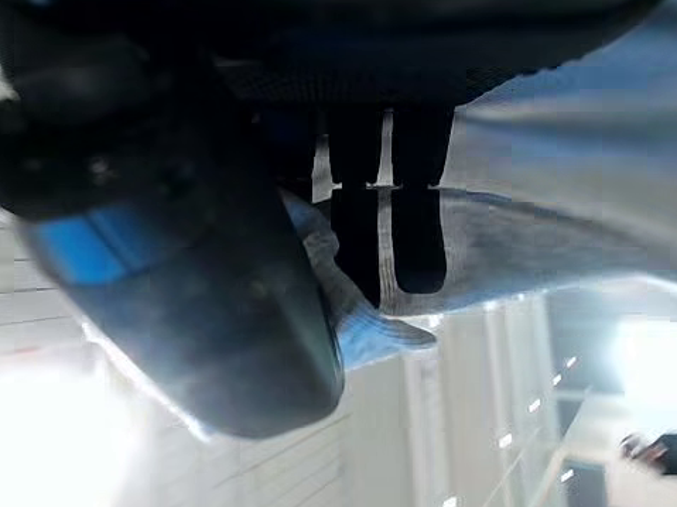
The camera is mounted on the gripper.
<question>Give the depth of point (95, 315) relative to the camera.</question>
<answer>6.1 cm</answer>
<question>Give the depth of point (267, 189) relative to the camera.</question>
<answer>6.6 cm</answer>
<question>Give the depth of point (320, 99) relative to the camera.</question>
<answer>9.1 cm</answer>
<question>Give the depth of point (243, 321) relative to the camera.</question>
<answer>6.6 cm</answer>
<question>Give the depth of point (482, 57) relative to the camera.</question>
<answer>8.2 cm</answer>
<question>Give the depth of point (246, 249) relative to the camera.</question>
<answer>6.3 cm</answer>
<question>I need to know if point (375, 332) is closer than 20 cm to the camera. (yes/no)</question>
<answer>yes</answer>
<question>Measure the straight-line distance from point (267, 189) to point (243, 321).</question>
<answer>2.1 cm</answer>
